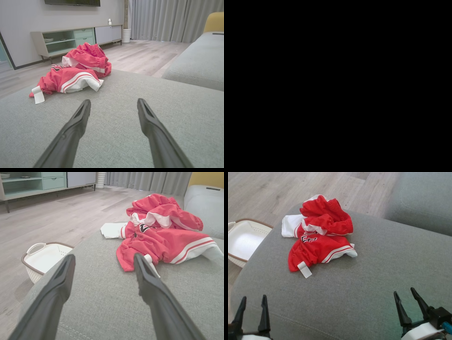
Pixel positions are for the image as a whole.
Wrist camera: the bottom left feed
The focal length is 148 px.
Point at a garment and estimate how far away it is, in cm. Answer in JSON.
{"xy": [164, 239], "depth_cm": 31.5}
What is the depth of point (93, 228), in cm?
145.6
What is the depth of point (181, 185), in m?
3.446
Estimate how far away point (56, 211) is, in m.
1.807
